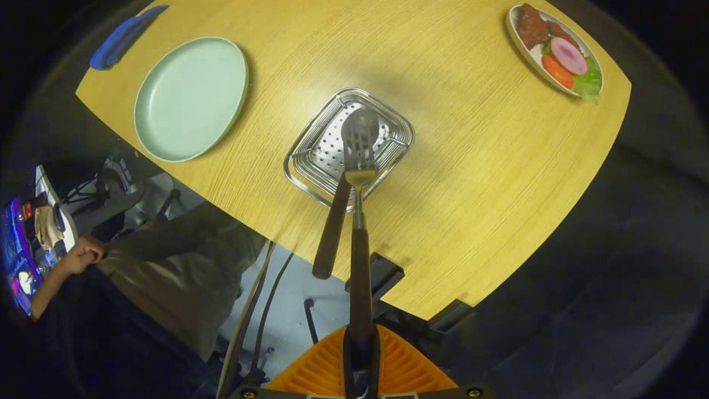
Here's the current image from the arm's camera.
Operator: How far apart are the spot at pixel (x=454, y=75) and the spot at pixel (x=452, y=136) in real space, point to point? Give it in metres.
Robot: 0.095 m
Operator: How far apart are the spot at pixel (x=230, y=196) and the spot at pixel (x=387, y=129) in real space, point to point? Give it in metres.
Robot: 0.232 m
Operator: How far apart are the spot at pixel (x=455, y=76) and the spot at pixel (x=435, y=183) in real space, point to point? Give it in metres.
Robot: 0.165 m
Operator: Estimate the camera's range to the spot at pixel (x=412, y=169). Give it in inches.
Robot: 11.6 in
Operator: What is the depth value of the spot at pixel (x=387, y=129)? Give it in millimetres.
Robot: 282 mm
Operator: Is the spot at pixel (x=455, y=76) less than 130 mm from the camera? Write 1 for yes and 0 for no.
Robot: 0
